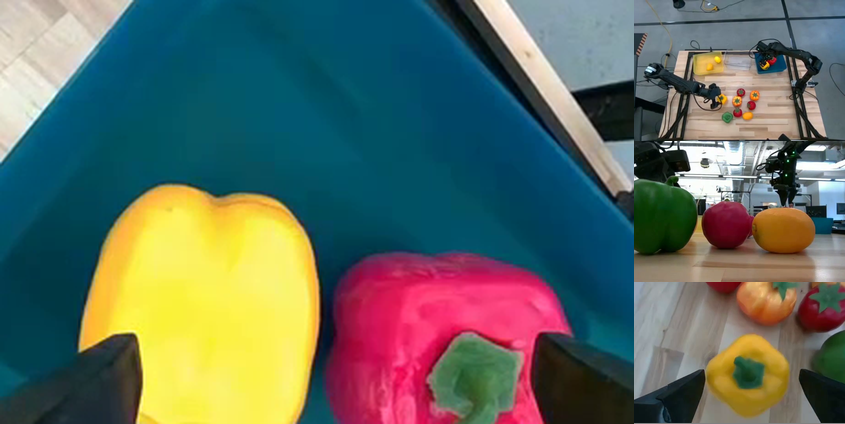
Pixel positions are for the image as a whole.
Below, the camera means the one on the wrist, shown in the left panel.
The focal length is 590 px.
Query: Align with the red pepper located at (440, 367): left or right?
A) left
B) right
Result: B
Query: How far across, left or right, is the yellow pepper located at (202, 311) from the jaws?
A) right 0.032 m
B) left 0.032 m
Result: B
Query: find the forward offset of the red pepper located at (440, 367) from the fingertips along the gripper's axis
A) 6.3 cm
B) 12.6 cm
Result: A
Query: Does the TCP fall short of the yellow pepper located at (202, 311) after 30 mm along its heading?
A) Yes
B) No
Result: A
